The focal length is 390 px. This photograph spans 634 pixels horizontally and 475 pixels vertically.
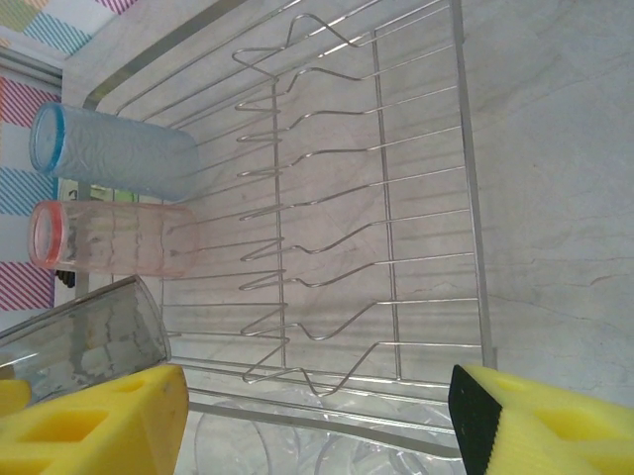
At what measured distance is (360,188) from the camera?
1.117 feet

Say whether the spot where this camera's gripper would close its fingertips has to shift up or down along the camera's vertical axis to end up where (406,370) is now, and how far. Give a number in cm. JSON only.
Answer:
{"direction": "down", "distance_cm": 6.9}

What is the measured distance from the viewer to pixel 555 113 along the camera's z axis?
0.848ft

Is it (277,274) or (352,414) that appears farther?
(277,274)

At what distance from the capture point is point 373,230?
1.086 ft

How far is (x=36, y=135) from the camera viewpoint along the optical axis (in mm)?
360

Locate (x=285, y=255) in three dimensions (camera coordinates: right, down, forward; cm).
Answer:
(-2.6, 1.7, 38.5)

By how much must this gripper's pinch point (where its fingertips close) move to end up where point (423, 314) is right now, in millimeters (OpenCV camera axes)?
(84, 23, 208)

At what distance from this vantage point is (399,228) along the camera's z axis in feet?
1.04

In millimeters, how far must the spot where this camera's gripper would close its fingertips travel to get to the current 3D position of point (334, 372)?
265

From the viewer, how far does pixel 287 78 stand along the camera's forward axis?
402 mm

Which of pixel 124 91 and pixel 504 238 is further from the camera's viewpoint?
pixel 124 91

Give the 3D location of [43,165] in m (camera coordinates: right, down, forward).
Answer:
(-0.245, -0.067, 0.350)

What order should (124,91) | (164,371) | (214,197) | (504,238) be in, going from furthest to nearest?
(124,91)
(214,197)
(504,238)
(164,371)

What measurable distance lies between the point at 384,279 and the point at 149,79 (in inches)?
18.19

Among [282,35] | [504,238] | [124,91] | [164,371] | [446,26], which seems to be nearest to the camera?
[164,371]

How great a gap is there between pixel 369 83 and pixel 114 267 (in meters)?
0.29

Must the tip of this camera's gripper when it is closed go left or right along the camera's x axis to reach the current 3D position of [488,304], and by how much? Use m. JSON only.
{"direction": "right", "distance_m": 0.123}

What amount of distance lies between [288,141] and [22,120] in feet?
2.14

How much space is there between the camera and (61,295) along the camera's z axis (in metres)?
0.68

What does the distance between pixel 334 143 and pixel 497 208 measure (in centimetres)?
15.6

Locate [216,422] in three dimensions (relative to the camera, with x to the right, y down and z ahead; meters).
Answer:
(-0.106, 0.202, 0.427)

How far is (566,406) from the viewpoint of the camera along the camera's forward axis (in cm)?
6.9

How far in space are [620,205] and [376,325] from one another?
0.18m

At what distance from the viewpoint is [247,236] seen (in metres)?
0.42

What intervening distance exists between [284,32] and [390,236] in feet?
0.82

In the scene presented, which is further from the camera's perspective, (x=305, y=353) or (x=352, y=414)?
(x=305, y=353)
